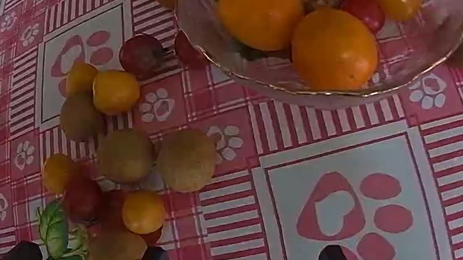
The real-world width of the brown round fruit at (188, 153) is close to one inch.
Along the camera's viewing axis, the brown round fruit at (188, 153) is six inches out.
